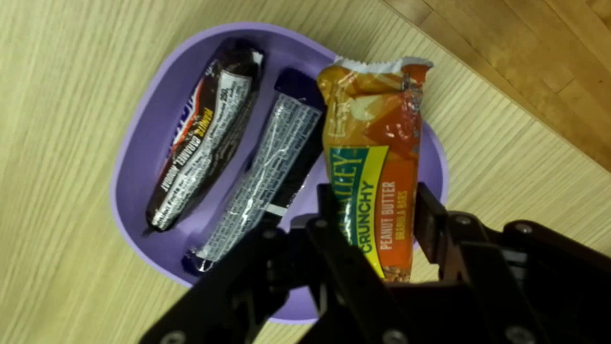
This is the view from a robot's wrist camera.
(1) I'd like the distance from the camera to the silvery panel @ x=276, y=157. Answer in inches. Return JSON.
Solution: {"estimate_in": 8}
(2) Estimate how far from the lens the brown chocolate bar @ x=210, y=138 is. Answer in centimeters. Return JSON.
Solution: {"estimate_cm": 20}
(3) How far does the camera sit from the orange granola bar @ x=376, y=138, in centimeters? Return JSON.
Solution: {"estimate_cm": 14}
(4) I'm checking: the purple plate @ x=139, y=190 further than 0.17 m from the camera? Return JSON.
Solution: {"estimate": true}
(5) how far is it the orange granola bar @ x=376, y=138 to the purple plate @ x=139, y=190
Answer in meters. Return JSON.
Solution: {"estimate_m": 0.16}
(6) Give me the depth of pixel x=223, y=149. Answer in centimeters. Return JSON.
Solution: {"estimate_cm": 20}
